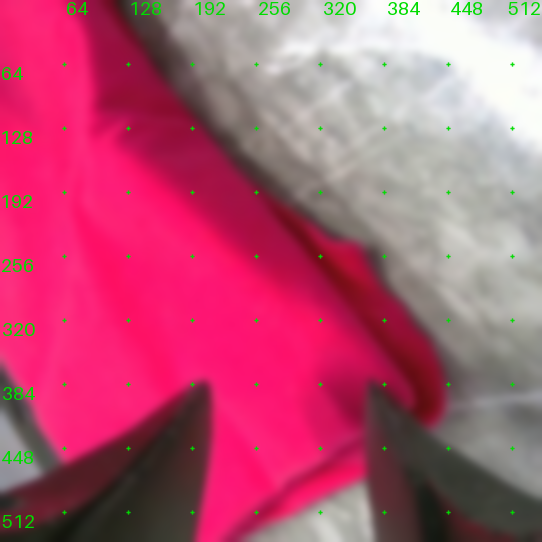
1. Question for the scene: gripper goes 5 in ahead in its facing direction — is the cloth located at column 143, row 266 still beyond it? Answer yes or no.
no
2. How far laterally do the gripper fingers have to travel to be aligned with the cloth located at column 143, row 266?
left by 1.9 in
